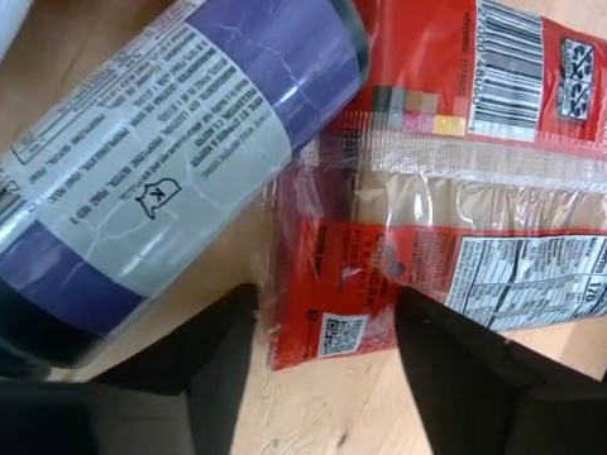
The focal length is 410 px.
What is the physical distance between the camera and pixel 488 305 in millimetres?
120

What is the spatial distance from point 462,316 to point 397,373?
0.192 feet

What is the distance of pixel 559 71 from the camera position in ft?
0.366

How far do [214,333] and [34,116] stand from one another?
0.052 meters

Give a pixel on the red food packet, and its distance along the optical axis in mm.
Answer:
[471,190], 106 mm

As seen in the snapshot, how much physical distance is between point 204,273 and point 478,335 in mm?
60

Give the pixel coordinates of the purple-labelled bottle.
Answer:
(148, 151)

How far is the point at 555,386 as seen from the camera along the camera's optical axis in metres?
0.060

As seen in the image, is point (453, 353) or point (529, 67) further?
point (529, 67)

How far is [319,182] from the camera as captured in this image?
90 millimetres

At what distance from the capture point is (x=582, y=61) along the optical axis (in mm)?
117

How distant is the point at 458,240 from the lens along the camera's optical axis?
107 millimetres

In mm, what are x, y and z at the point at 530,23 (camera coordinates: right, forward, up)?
(58, 107, 52)

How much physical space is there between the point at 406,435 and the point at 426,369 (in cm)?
7.5

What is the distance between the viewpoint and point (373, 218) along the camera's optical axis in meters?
0.094

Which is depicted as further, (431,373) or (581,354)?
(581,354)

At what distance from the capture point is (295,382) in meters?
0.117

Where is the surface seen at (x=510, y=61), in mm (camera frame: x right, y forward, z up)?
(51, 103, 41)

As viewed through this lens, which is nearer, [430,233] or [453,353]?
[453,353]
